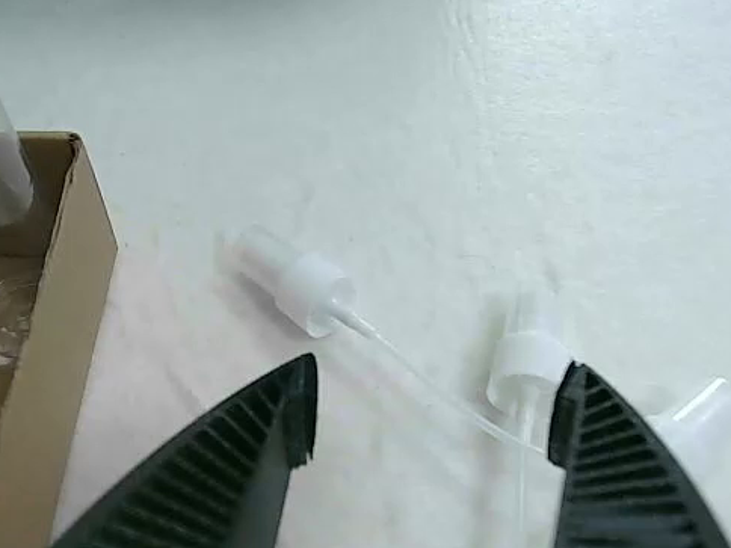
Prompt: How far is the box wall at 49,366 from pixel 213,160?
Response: 11.3 cm or so.

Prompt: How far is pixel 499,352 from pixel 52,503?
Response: 12.9 cm or so.

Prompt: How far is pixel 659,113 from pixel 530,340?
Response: 13.7 cm or so.

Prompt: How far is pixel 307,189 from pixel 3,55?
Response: 15.5 cm or so.

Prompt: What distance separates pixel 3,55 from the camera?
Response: The depth is 29.2 cm.

